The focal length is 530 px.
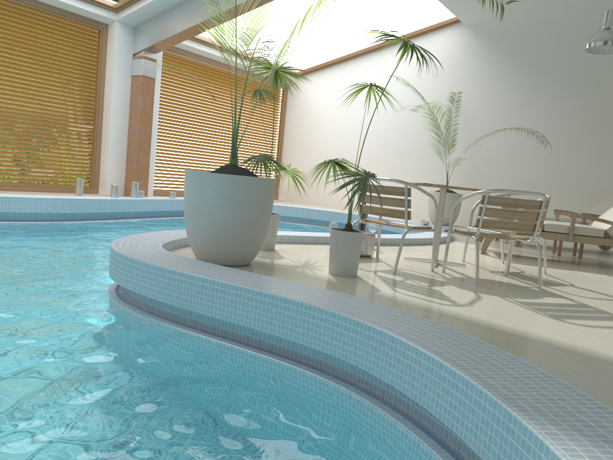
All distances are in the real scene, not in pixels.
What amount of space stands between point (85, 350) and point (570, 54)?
10.4 meters

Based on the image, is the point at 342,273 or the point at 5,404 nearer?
the point at 5,404

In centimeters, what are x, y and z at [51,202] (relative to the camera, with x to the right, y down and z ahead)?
(-341, -37, 711)

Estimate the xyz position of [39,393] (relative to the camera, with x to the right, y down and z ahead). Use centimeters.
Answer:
(-104, 64, 206)

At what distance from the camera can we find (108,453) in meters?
1.69

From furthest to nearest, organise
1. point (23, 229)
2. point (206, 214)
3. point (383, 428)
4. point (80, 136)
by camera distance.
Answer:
point (80, 136)
point (23, 229)
point (206, 214)
point (383, 428)

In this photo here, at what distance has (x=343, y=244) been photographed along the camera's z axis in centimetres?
376

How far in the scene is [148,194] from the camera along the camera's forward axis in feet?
33.7

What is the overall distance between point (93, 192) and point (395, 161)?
21.2ft

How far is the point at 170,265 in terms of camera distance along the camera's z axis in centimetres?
317

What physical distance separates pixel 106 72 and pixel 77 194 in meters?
2.54

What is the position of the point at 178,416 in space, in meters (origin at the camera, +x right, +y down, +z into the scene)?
(-0.48, 0.70, 1.99)

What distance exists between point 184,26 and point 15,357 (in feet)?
24.8

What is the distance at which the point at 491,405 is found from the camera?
1596 mm

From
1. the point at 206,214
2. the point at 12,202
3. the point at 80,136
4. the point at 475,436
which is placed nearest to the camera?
the point at 475,436

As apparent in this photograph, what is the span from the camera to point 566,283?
14.7 ft

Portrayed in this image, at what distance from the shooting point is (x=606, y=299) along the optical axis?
391 centimetres

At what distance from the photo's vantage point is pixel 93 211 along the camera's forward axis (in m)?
7.68

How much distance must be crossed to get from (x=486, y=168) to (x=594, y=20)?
3.27 meters

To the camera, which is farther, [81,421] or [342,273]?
[342,273]

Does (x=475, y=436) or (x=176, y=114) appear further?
(x=176, y=114)

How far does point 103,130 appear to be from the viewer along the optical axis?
951cm

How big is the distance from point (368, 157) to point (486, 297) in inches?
363
